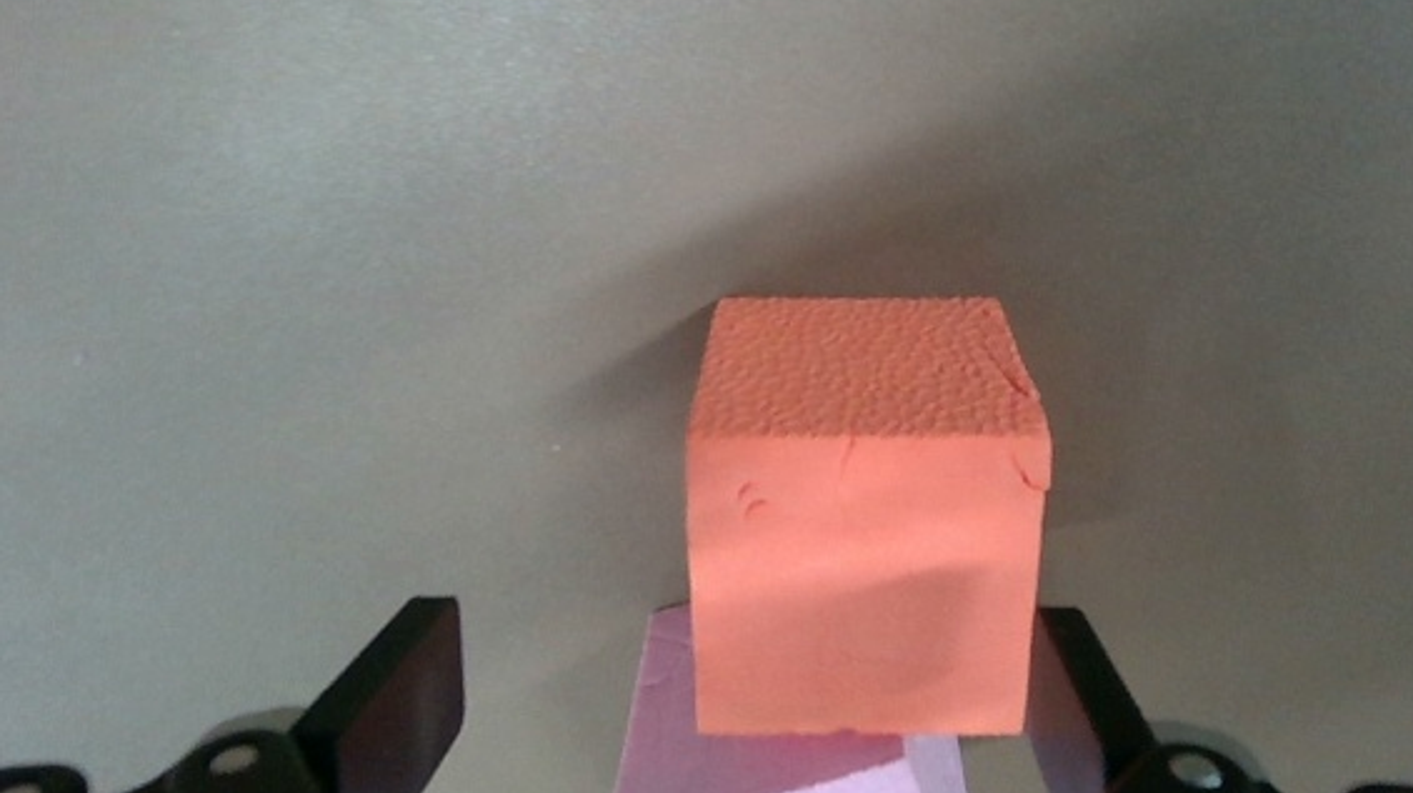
Prompt: Before I go further, how long is the orange block?
(A) 4.0 centimeters
(B) 8.2 centimeters
(C) 0.9 centimeters
(D) 1.9 centimeters
Response: (B)

Prompt: check: width of the orange block < 9.8 centimeters?
(A) Yes
(B) No
Response: (A)

